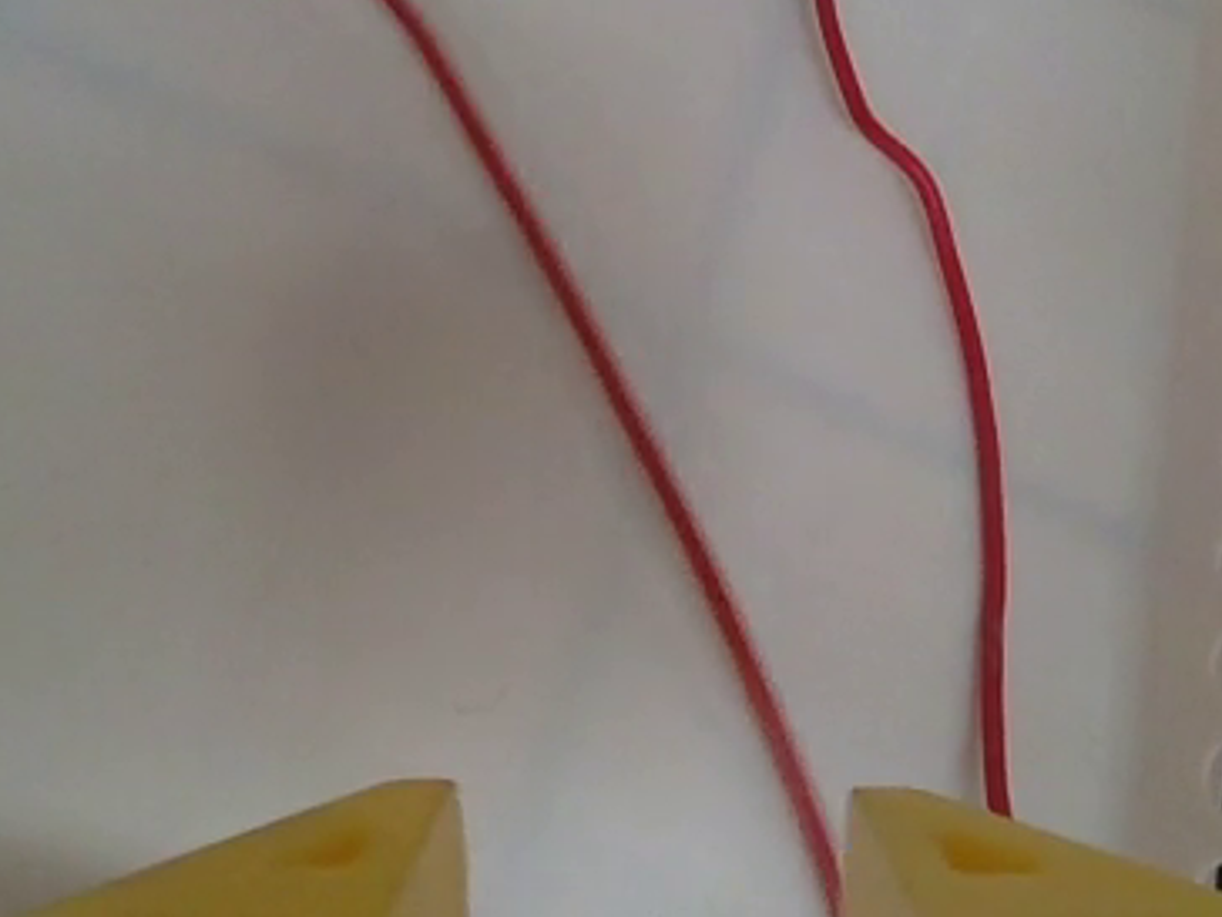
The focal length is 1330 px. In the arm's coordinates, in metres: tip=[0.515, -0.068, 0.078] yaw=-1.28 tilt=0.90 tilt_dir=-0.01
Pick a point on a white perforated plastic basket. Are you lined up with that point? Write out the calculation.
White perforated plastic basket: at (95, 468)
Spot straight below the gripper: (451, 869)
Offset right in the picture ≈ -0.044 m
Offset up in the picture ≈ 0.042 m
Picture right, in the arm's axes = (cos(yaw), sin(yaw)) = (cos(-1.28), sin(-1.28)) = (0.287, -0.958)
Picture up, in the arm's axes = (-sin(yaw), cos(yaw)) = (0.958, 0.287)
Move = offset right × picture right + offset up × picture up = -0.044 × (0.287, -0.958) + 0.042 × (0.958, 0.287) = (0.028, 0.054) m
Target = tip + move = (0.515, -0.068) + (0.028, 0.054) = (0.543, -0.014) m
Distance to move = √(0.028² + 0.054²) = 0.061 m
Lined up (within 0.02 m)? 0.061 ≥ 0.02, so no
